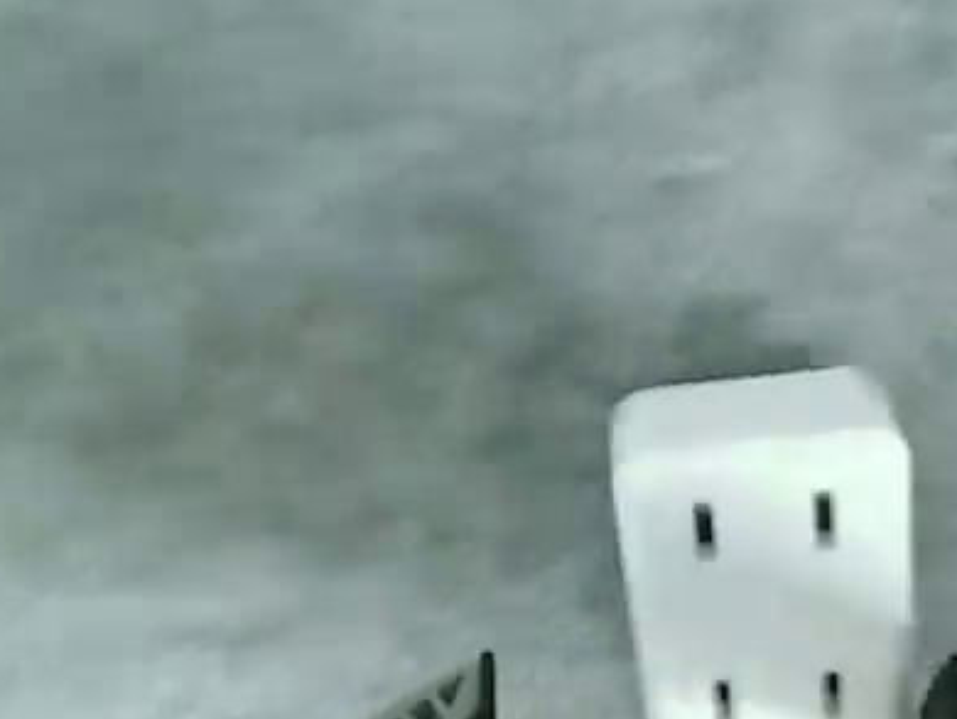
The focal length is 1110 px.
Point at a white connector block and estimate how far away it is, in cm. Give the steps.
Position in the image: (764, 489)
Endpoints: (631, 617), (912, 588)
Size in pixels = √((912 - 631)² + (617 - 588)²) = 282 px
Actual size ≈ 3.3 cm
Depth = focal length × actual size / size in pixels = 1110 × 3.3 / 282 = 13.0 cm
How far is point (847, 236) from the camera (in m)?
0.13
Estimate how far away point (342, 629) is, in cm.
14.9
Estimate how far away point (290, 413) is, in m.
0.14
